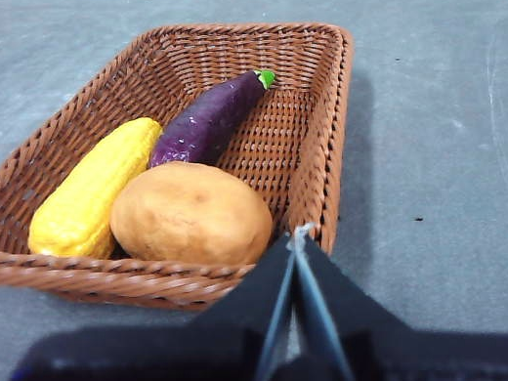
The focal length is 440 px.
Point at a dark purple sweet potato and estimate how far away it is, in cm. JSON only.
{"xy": [209, 118], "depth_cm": 30.1}
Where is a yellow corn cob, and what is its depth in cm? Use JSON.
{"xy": [90, 188], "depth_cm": 24.6}
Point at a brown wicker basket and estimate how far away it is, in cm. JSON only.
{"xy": [313, 80], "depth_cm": 39.9}
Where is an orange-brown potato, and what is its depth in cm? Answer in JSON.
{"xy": [191, 213], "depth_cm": 20.7}
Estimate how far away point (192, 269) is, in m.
0.181
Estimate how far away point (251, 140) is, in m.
0.348
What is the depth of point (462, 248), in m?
0.267
